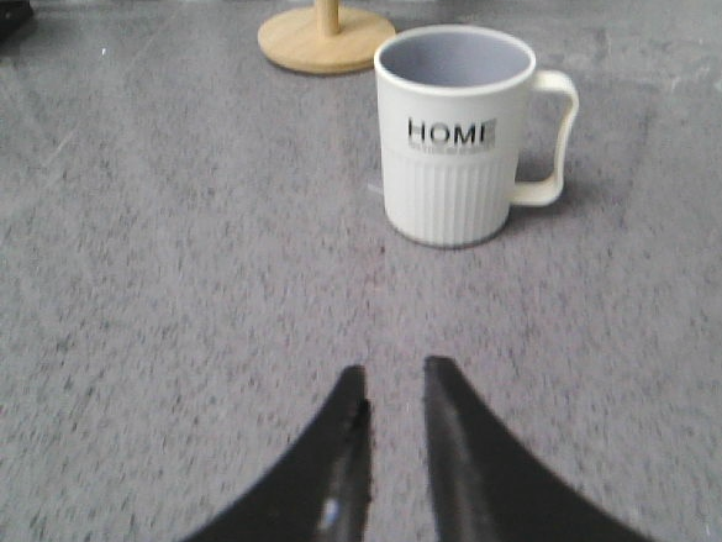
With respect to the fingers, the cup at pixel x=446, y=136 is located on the right.
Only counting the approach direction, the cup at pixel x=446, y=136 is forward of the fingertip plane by 184 mm.
